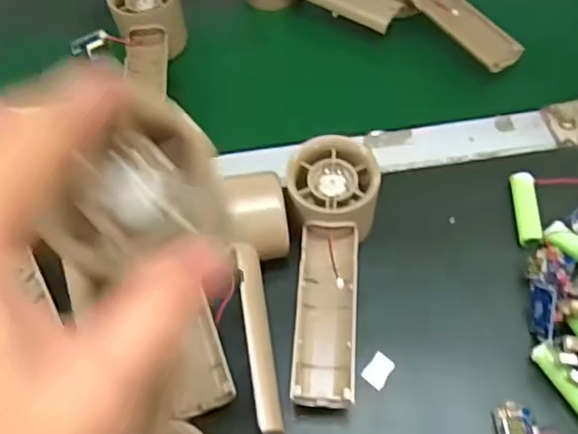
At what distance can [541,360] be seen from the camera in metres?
0.334

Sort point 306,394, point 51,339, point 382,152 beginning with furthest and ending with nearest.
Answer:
1. point 382,152
2. point 306,394
3. point 51,339

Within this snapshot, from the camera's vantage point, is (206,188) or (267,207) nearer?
(206,188)

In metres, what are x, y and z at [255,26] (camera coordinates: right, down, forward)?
(-0.033, -0.188, 0.576)

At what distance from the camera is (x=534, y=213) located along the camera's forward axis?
38.5 cm

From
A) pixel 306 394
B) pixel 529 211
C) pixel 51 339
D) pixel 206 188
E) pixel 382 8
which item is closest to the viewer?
pixel 51 339

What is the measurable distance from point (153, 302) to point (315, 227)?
0.212m

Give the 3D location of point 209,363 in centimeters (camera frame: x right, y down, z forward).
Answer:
(-4.4, 8.2, 32.9)

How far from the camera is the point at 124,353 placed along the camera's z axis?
14.7cm

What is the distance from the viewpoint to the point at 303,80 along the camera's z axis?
0.607 m

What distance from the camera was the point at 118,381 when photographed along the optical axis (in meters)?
0.145

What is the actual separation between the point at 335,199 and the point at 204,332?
0.359 feet

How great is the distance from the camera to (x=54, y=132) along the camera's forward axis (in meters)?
0.153

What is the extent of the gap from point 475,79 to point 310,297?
0.351 meters

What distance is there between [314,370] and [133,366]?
189mm

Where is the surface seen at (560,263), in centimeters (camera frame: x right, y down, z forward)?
(16.5, 2.8, 35.7)

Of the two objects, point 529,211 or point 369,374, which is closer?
point 369,374

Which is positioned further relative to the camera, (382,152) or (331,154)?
(382,152)

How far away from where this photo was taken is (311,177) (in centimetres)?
36.4

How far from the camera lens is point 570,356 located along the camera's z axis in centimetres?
31.3

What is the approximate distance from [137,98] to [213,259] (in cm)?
5.4

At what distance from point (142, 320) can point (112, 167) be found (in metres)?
0.058

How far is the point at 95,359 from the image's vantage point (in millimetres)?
140
